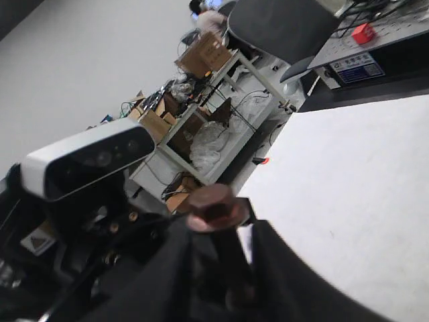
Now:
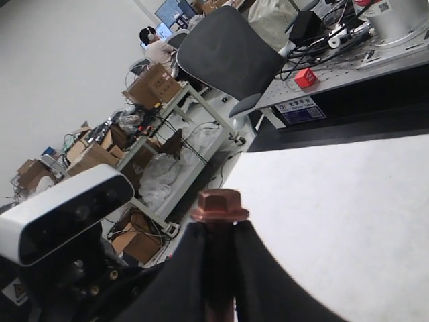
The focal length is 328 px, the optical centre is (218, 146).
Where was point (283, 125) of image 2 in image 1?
[338, 85]
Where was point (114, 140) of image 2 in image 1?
[167, 107]
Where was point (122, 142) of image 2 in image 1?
[174, 109]
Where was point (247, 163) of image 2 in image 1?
[299, 123]
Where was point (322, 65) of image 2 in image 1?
[382, 20]
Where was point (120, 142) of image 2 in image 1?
[172, 109]
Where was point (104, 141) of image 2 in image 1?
[157, 109]
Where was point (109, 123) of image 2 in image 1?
[162, 91]
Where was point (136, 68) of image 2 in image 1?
[187, 38]
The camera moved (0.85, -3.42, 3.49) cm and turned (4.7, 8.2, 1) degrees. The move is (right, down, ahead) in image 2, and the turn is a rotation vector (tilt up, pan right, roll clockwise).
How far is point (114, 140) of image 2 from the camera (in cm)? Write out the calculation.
Same point in image 1: (167, 107)
Lens distortion: small
Without the rotation = (167, 107) rotated by (-4.7, -8.2, -1) degrees = (117, 135)
Shift in y = 135 − 140 = -5 px, too small to triangulate
Depth ≈ 219.2 cm
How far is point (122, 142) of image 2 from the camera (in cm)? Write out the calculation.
Same point in image 1: (174, 109)
Lens distortion: small
Without the rotation = (174, 109) rotated by (-4.7, -8.2, -1) degrees = (125, 137)
Shift in y = 137 − 142 = -5 px, too small to triangulate
Depth ≈ 222.8 cm
